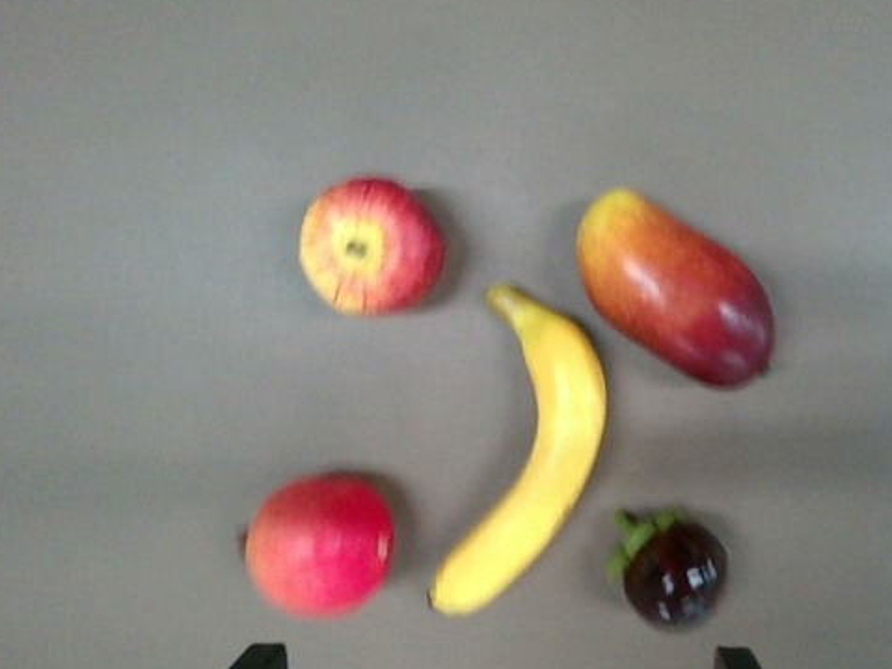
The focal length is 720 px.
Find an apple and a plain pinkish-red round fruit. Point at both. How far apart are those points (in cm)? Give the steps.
Apple: at (373, 245), depth ~ 34.8 cm
Plain pinkish-red round fruit: at (323, 533), depth ~ 37.6 cm
Gap in the image plane ~ 14.8 cm
Depth gap = 37.6 - 34.8 = 2.8 cm
Distance = sqrt(gap in the image plane**2 + depth gap**2) = sqrt(14.8**2 + 2.8**2) = 15.1 cm
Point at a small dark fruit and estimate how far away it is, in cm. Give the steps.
Pixel: (671, 561)
Edges: (609, 568), (727, 568)
Apparent span = 727 - 609 = 118 px
Real span ~ 6.4 cm
Distance = focal length * real span / apparent span = 720 * 6.4 / 118 = 39.1 cm
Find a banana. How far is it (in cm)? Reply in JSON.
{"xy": [522, 524], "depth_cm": 39.8}
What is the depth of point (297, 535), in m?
0.38
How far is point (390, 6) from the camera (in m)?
0.39
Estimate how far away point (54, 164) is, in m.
0.41
